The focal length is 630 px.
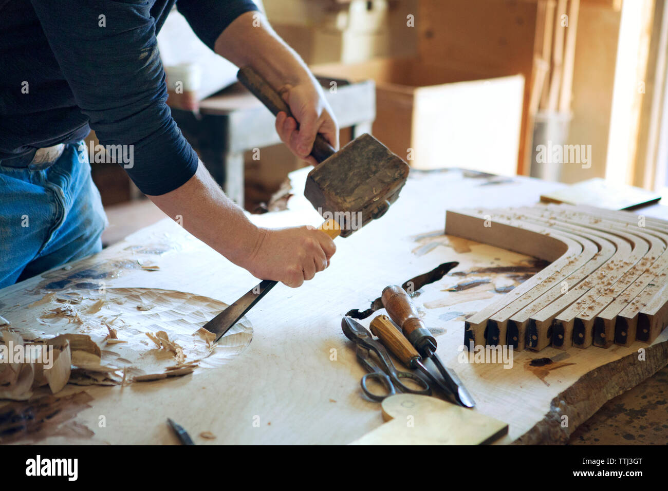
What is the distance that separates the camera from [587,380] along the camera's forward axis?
1.15 m

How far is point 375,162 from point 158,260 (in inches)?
25.4

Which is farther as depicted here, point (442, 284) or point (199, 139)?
point (199, 139)

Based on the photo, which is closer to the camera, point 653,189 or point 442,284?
point 442,284

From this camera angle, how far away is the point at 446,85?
339 centimetres

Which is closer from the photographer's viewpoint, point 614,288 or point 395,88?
point 614,288

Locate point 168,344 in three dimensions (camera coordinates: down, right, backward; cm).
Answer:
(19, -32, -122)

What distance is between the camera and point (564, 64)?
369 centimetres

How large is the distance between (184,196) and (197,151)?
5.33ft

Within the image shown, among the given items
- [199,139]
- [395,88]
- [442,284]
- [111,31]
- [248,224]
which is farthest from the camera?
[395,88]

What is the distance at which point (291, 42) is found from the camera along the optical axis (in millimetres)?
4266

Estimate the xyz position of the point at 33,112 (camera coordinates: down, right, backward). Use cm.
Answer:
(-29, -64, -135)

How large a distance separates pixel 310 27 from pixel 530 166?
1675mm

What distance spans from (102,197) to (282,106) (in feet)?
10.3

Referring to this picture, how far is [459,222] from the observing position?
6.01 ft

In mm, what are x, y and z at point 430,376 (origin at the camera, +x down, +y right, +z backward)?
(229, 169, -1105)

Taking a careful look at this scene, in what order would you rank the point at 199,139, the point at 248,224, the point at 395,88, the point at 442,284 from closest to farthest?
the point at 248,224
the point at 442,284
the point at 199,139
the point at 395,88

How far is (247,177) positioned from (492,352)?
3.07 m

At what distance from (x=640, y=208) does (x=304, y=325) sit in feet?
4.38

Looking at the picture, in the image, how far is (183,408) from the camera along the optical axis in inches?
41.1

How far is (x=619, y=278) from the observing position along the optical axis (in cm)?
141

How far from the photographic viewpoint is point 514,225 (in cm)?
174

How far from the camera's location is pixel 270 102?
1689 millimetres
